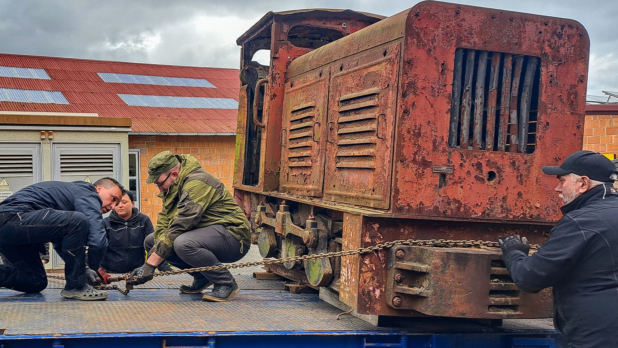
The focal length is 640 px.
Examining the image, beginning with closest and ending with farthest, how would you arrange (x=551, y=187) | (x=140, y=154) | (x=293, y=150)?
(x=551, y=187) < (x=293, y=150) < (x=140, y=154)

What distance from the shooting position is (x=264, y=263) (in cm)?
519

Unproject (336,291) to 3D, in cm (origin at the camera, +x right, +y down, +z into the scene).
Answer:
(22, 96, 523)

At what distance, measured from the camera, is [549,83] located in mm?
4637

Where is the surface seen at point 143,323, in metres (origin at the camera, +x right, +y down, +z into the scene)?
(-1.13, 1.02, 4.37)

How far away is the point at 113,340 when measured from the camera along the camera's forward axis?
402 cm

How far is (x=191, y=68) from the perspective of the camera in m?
20.5

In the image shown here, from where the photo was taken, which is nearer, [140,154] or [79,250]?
[79,250]

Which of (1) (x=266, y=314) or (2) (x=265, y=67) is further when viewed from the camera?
(2) (x=265, y=67)

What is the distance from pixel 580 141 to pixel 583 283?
1.47 m

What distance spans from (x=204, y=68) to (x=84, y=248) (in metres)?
16.1

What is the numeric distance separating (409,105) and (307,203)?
153 cm

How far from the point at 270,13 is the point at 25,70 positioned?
1289 centimetres

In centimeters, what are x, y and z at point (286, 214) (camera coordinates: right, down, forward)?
(-21, 38, 602)

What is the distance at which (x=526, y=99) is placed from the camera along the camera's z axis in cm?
463

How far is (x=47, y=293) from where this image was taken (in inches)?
226

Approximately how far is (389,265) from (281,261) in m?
0.96

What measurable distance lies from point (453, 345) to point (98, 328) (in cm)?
239

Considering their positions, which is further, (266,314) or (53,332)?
(266,314)

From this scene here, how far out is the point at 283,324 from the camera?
4524mm

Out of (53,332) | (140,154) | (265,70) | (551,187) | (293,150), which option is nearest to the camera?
(53,332)

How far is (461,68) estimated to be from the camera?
4.52 m

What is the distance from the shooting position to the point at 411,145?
4.34 meters
